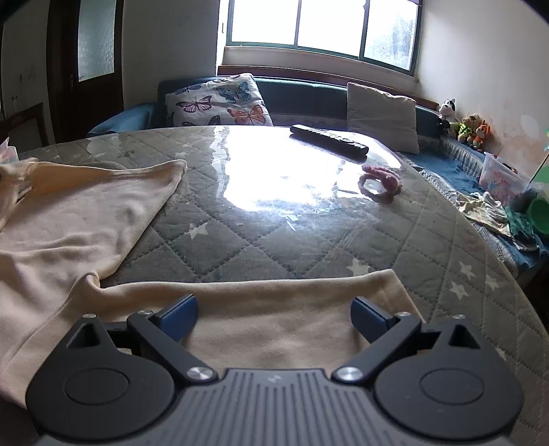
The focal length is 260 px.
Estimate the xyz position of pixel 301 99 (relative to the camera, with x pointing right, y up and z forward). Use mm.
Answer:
(189, 966, 1592)

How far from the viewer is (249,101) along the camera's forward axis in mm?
1405

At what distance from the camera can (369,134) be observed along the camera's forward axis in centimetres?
160.4

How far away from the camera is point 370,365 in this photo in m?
0.059

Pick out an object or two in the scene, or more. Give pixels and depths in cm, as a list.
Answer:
- quilted grey table (275,239): 22.3 cm
- butterfly cushion (220,101): 135.5 cm
- cream-coloured garment (86,219): 22.2 cm
- black remote (329,138): 45.0 cm

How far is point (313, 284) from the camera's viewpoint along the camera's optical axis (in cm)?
17.6

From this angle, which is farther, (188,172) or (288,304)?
(188,172)

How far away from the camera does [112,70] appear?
1570 millimetres

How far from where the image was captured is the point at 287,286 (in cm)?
17.3

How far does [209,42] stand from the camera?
55.53 inches

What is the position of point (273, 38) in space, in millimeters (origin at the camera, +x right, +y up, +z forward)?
(-3, 1963, 1950)

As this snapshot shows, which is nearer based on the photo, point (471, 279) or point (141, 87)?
point (471, 279)

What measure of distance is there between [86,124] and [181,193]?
2375 mm

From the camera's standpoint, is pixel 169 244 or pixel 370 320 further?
pixel 169 244

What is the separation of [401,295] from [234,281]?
116 millimetres

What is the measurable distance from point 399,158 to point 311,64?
215.4 cm

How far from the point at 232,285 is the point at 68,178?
1.011 ft

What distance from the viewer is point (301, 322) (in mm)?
157
